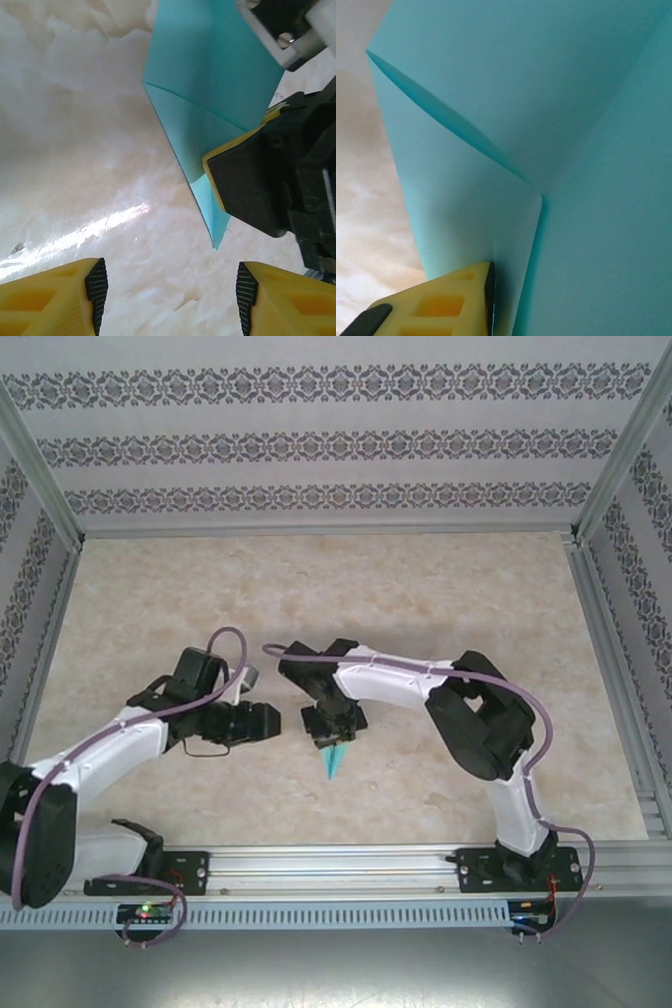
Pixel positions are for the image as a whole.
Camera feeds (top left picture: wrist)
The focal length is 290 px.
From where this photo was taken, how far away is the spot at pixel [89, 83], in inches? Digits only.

5.6

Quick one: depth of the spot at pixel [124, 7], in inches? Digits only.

5.8

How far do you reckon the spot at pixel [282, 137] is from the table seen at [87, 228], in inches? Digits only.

4.2

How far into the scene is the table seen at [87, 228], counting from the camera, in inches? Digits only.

6.0

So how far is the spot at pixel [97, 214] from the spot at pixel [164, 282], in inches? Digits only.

2.9

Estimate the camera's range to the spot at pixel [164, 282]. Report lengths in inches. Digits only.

7.6

